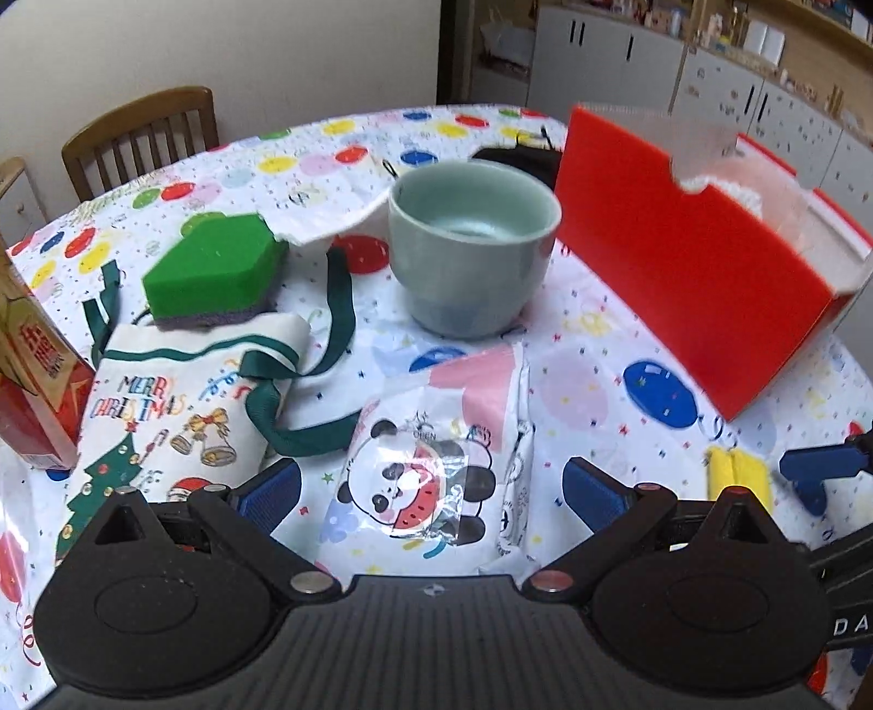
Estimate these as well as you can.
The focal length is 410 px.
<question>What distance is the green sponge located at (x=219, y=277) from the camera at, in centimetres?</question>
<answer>around 17.8 cm</answer>
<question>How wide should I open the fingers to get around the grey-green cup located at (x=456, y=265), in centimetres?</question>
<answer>around 7.7 cm</answer>
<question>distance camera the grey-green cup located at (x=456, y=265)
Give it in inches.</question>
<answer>around 6.8 in</answer>
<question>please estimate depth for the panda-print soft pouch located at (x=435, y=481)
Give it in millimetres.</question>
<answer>around 142 mm</answer>
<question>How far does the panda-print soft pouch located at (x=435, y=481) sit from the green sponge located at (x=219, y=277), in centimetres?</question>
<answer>around 13.9 cm</answer>
